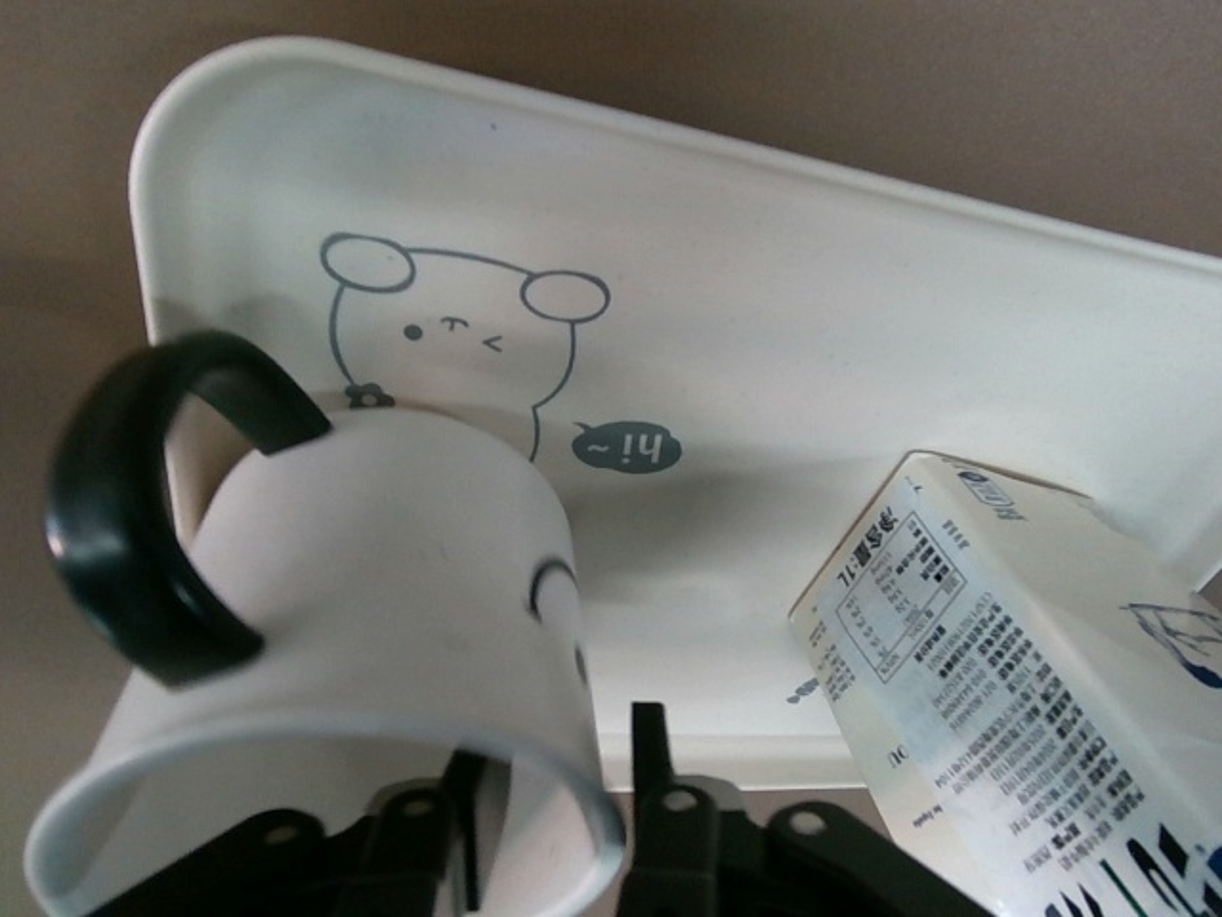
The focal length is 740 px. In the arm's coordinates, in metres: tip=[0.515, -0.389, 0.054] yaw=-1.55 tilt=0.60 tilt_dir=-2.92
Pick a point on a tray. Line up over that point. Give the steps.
Tray: pixel (715, 329)
Spot straight below the gripper: (570, 746)
Gap right in the image: about 0.042 m
Gap up in the image: about 0.069 m
Image right, in the arm's axes = (cos(yaw), sin(yaw)) = (cos(-1.55), sin(-1.55)) = (0.021, -1.000)
Image up, in the arm's axes = (-sin(yaw), cos(yaw)) = (1.000, 0.021)
Move = gap right * image right + gap up * image up = 0.042 * (0.021, -1.000) + 0.069 * (1.000, 0.021) = (0.070, -0.041) m
Goal = tip + move = (0.515, -0.389) + (0.070, -0.041) = (0.585, -0.430) m
Distance to move = sqrt(0.070^2 + (-0.041)^2) = 0.081 m
Lined up before moving (within 0.02 m)? 0.081 >= 0.02, so no
